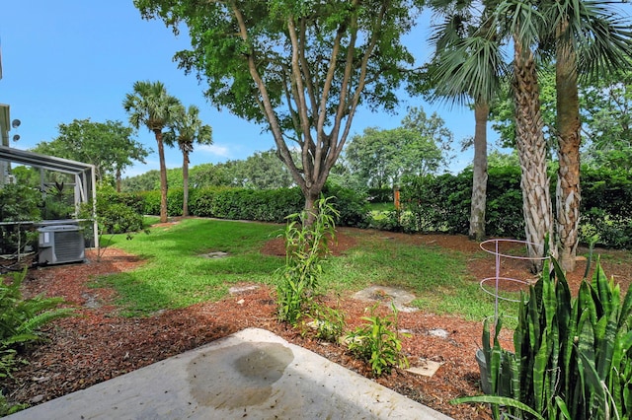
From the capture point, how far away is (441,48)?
6.82 meters

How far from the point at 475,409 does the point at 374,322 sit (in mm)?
769

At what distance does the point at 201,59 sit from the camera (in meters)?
6.89

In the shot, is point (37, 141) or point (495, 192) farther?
point (37, 141)

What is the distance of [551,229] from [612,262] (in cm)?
179

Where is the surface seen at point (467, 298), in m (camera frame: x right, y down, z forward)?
(2.02, 1.18, 4.16)

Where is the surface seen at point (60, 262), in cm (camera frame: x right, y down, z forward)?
(-493, 102, 604)

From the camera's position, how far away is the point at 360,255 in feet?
21.8

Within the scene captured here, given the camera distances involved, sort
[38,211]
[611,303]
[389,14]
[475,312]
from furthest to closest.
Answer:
[389,14] → [38,211] → [475,312] → [611,303]

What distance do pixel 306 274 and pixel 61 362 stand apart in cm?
211

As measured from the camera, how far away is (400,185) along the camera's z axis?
9.35 metres

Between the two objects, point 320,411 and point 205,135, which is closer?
point 320,411

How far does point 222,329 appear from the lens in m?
3.09

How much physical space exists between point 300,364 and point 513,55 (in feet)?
17.1

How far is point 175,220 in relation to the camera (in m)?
16.0

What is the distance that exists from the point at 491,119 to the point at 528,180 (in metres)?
13.1

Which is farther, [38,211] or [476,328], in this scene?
[38,211]

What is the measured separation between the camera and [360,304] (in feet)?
13.0

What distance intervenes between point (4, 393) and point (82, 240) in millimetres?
5043

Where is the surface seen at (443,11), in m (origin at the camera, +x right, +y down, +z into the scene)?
(2.68, -4.17, 6.55)

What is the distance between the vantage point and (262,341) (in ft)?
9.17

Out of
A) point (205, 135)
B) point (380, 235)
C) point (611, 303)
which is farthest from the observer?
point (205, 135)

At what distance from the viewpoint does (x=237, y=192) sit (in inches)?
600
